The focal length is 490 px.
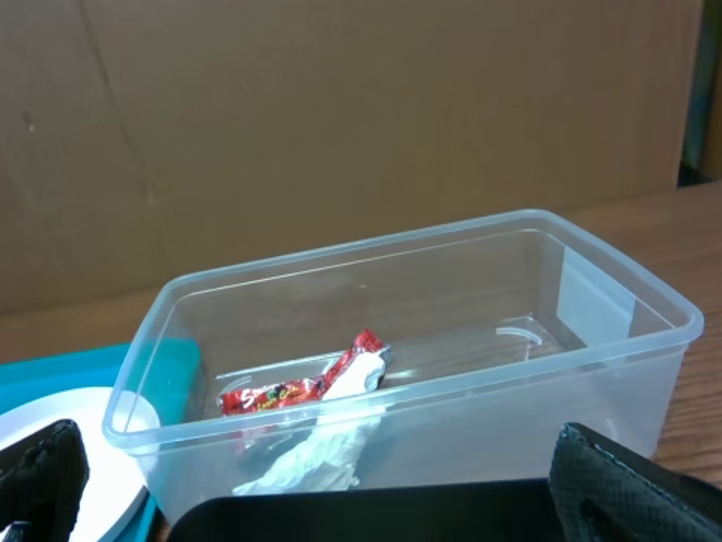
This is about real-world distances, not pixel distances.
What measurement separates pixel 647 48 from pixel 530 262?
1.143 feet

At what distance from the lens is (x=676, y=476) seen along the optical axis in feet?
0.247

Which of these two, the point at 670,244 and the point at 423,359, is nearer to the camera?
the point at 423,359

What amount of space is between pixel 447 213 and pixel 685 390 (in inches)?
13.43

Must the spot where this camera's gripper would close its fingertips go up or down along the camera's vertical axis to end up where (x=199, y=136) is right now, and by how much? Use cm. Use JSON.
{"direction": "up", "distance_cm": 18.9}

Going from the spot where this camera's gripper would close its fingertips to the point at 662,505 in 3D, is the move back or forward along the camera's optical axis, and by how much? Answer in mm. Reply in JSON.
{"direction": "back", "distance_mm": 25}

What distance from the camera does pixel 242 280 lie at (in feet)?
1.272

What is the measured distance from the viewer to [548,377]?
24.3 cm

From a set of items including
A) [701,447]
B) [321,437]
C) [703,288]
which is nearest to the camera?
[321,437]

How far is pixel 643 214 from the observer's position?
599 millimetres

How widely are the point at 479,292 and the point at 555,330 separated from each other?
0.216 ft

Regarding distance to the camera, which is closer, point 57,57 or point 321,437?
point 321,437

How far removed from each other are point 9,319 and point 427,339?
0.533m

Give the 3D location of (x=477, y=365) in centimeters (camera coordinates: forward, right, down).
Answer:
(39.4, 9.1, 7.4)

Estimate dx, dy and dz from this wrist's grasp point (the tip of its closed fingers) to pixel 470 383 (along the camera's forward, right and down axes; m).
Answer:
(0.144, 0.061, 0.019)

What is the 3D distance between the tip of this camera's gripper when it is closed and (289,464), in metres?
0.173

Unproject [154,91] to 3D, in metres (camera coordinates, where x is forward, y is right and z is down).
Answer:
(0.514, -0.227, -0.197)

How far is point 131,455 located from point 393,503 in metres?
0.135

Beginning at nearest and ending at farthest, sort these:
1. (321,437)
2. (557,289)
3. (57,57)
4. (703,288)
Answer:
(321,437) < (557,289) < (703,288) < (57,57)

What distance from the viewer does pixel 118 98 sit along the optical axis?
51.1 cm

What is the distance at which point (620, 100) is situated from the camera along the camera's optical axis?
599 millimetres

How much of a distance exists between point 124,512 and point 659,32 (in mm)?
691

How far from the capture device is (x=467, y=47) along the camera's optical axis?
54.6cm

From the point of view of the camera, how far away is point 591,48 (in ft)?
1.862

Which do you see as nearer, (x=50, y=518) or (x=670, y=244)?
(x=50, y=518)

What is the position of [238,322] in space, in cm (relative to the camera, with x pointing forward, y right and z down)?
(40.2, -10.3, 4.4)

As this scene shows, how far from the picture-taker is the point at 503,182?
62.2cm
